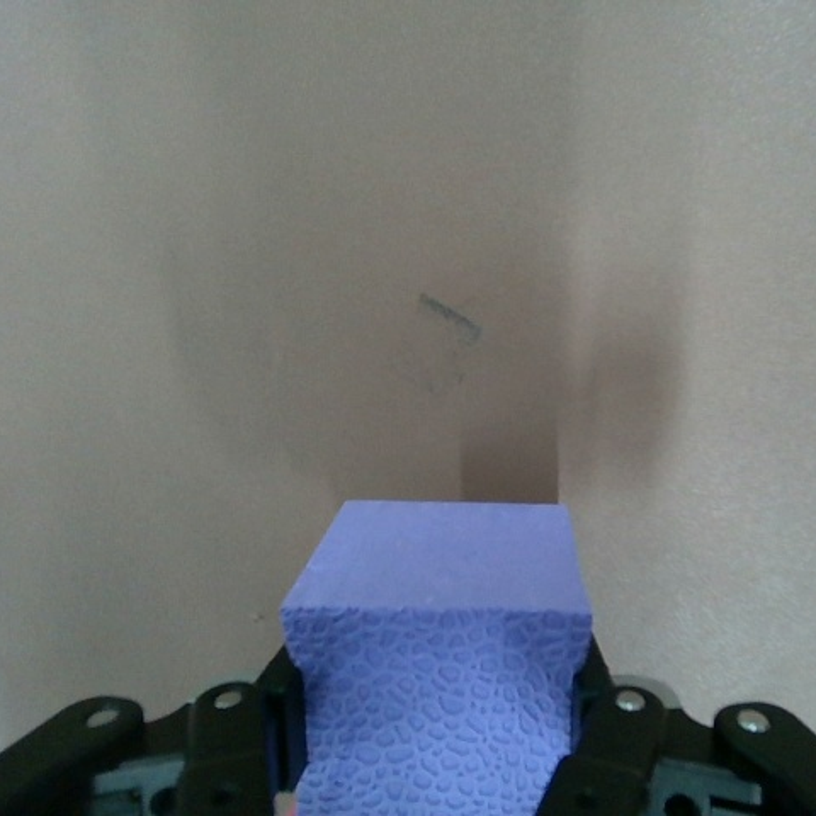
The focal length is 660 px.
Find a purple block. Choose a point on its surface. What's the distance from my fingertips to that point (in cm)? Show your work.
Where the fingertips would meet: pixel (446, 664), depth ≈ 16.4 cm
Purple block: pixel (439, 619), depth ≈ 12.5 cm
Forward = object depth − fingertip depth = 12.5 − 16.4 = -3.9 cm
Right of the fingertips ≈ 0.1 cm
Down from the fingertips ≈ -2.4 cm
Distance = √(forward² + right² + down²) = √((-3.9)² + 0.1² + (-2.4)²) = 4.6 cm
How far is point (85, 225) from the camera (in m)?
0.20
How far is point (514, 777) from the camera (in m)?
0.13
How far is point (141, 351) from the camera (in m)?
0.20
